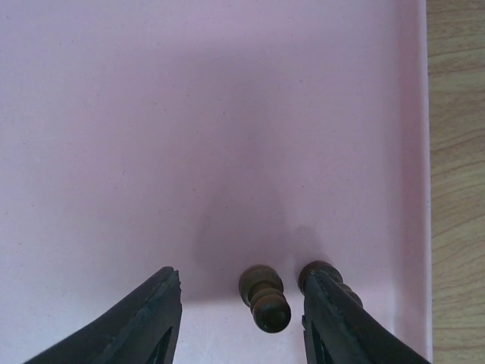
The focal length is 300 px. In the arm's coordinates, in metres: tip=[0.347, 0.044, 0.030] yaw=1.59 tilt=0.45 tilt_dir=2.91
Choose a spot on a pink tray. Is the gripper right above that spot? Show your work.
Pink tray: at (209, 139)
Where the gripper would land: (242, 276)
Gap right in the image ≈ -0.011 m
Gap up in the image ≈ 0.049 m
Image right, in the arm's axes = (cos(yaw), sin(yaw)) = (cos(1.59), sin(1.59)) = (-0.019, 1.000)
Image up, in the arm's axes = (-sin(yaw), cos(yaw)) = (-1.000, -0.019)
Move = gap right * image right + gap up * image up = -0.011 * (-0.019, 1.000) + 0.049 * (-1.000, -0.019) = (-0.049, -0.012) m
Goal = tip + move = (0.347, 0.044) + (-0.049, -0.012) = (0.298, 0.032) m
Length of the move = sqrt((-0.049)^2 + (-0.012)^2) = 0.050 m
Lined up (within 0.02 m)? 0.050 >= 0.02, so no
